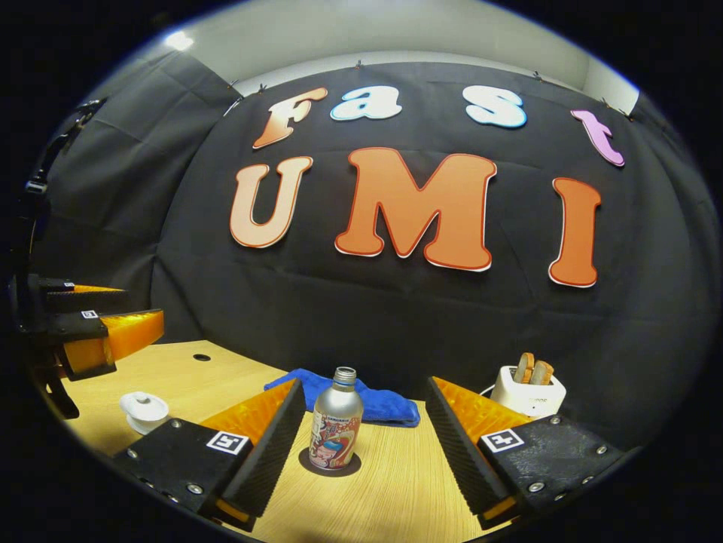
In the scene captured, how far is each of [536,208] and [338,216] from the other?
45.1 cm

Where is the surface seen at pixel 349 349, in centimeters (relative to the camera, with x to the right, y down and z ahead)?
(-2.8, 19.7, 51.2)

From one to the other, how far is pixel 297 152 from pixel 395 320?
55.9cm

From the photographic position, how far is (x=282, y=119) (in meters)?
0.612

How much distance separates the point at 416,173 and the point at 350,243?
236 mm

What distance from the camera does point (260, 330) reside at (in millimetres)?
578

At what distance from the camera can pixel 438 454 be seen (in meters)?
0.283

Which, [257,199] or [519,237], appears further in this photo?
[257,199]

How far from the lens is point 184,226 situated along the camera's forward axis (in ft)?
2.248

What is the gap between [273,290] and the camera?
571 millimetres

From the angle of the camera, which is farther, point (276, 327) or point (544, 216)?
point (276, 327)

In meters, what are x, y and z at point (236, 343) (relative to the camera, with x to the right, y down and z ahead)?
(-0.358, 0.232, 0.599)

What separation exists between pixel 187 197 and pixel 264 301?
22.89 inches

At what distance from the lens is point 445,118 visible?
47.2cm

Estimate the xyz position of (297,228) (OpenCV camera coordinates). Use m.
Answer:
(-0.154, -0.117, 0.562)

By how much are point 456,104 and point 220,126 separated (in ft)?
2.988

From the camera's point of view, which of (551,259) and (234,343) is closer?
(551,259)

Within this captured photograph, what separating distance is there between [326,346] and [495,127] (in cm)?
74.8

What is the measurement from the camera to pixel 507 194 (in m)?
0.429

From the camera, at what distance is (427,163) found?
1.591 ft

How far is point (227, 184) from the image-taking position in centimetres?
64.1
